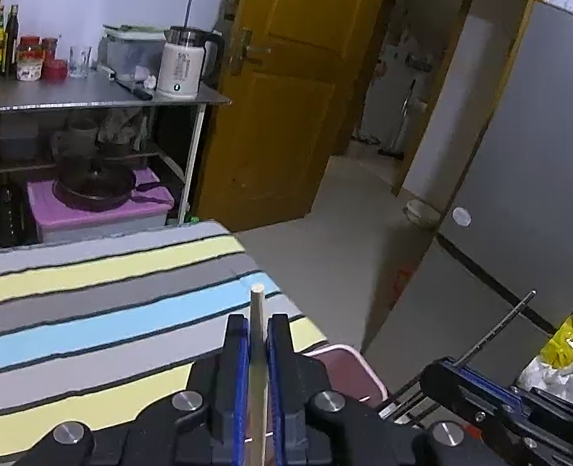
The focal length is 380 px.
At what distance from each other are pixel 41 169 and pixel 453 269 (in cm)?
149.6

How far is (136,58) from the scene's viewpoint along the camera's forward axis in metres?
1.225

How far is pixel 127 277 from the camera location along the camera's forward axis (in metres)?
0.497

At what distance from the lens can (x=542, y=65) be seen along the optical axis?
2.534 ft

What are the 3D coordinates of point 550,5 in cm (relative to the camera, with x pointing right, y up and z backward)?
(71.9, 59.2, -70.2)

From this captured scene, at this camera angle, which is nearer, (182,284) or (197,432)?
(197,432)

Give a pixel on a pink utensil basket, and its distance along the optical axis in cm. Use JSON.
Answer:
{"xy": [350, 367], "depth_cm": 31.1}

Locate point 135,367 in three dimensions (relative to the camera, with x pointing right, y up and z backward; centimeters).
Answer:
(-16.5, -15.1, -38.3)

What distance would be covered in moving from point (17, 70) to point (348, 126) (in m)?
2.820

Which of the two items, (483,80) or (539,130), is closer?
(539,130)

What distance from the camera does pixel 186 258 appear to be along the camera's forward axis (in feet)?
1.864

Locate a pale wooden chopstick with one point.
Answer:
(257,311)

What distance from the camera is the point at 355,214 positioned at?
2.547m

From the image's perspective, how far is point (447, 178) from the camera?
2802 millimetres

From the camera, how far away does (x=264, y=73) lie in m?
1.478

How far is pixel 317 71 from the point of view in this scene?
1668 mm

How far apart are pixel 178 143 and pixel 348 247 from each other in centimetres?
113.7

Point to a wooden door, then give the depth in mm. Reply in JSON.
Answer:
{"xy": [303, 40], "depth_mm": 1507}

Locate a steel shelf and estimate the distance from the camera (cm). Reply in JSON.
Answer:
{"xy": [47, 102], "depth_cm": 90.6}

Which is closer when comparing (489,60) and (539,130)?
(539,130)

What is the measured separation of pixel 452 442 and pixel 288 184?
1982 millimetres

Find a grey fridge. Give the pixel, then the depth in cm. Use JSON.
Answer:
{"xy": [565, 177], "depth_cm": 79.2}
